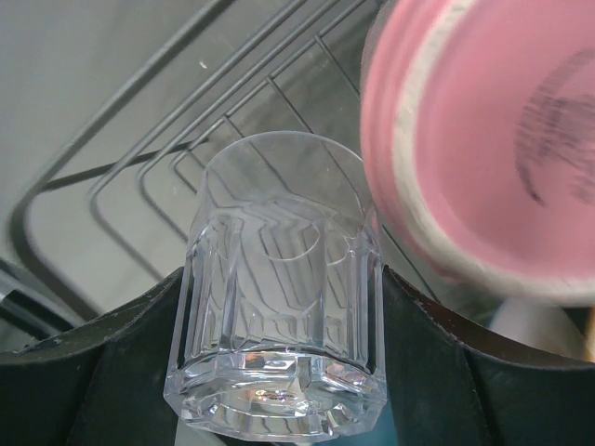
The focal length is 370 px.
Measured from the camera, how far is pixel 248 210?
4.44 inches

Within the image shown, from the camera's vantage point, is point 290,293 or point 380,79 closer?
point 380,79

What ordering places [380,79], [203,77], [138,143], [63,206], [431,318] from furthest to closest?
[63,206] → [138,143] → [203,77] → [431,318] → [380,79]

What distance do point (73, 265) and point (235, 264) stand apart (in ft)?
0.77

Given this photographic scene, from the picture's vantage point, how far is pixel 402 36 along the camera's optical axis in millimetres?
65

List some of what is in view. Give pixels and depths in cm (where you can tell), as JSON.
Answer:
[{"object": "pink mug", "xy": [483, 139], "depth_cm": 6.9}, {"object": "clear cup", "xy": [279, 223]}]

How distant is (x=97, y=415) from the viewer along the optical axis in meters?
0.07

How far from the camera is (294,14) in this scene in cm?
18.5

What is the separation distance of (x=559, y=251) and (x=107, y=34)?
233 millimetres

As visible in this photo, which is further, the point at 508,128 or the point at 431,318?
the point at 431,318

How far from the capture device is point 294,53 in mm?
193

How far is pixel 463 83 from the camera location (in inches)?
2.55

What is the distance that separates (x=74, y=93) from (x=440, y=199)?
0.23 m

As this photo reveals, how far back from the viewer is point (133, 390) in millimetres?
84

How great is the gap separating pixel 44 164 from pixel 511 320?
29.3 centimetres

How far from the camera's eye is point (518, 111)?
6.6 cm

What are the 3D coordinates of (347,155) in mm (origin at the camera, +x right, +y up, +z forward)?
(18, 26, 133)

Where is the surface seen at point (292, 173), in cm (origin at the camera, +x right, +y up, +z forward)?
(-0.2, 1.7, 12.0)
